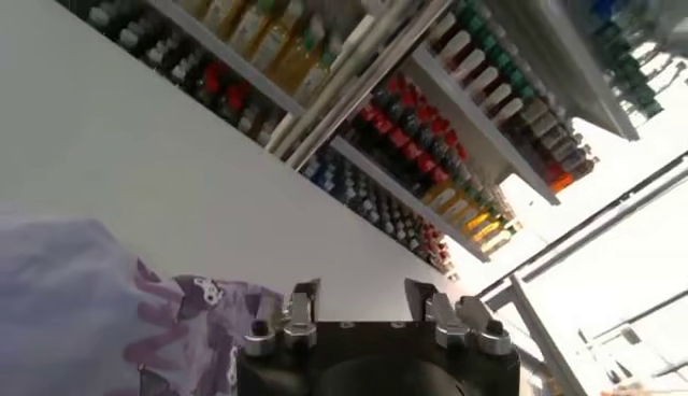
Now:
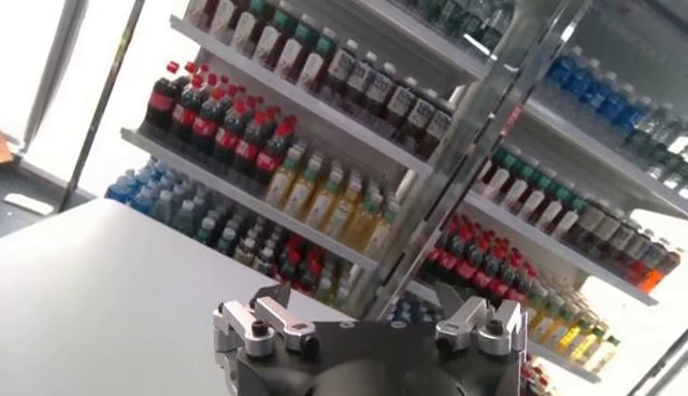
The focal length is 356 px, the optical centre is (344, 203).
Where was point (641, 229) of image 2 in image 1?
[573, 132]
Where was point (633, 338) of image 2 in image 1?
[527, 232]
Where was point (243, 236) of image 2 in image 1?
[149, 46]
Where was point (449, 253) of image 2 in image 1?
[386, 116]
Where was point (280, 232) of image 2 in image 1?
[199, 57]
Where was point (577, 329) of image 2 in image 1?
[486, 215]
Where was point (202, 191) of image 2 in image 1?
out of view
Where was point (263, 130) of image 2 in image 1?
out of view
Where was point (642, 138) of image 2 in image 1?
[613, 32]
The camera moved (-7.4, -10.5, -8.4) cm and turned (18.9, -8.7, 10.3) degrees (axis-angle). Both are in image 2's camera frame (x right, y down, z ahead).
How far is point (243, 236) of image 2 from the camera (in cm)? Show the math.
In image 1: (149, 46)
Lens distortion: small
Corrected for the turn = (149, 46) rotated by (-18.9, 8.7, -10.3) degrees = (213, 205)
Parallax in y = 205 - 236 = -31 px
Pixels from centre = 205 - 203 = 2 px
Depth = (focal length × move down - pixels from centre × move ahead) / parallax = (356 × (-10.5) - 2 × (-8.4)) / (-31) = (-3738 - (-16.8)) / (-31) = -3721.2 / (-31) = 120.0 cm
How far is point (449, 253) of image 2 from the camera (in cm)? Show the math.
In image 1: (386, 116)
Lens distortion: small
Corrected for the turn = (386, 116) rotated by (-18.9, 8.7, -10.3) degrees = (435, 223)
Parallax in y = 223 - 253 = -30 px
Pixels from centre = 223 - 203 = 20 px
Depth = (focal length × move down - pixels from centre × move ahead) / parallax = (356 × (-10.5) - 20 × (-8.4)) / (-30) = (-3738 - (-168)) / (-30) = -3570 / (-30) = 119.0 cm
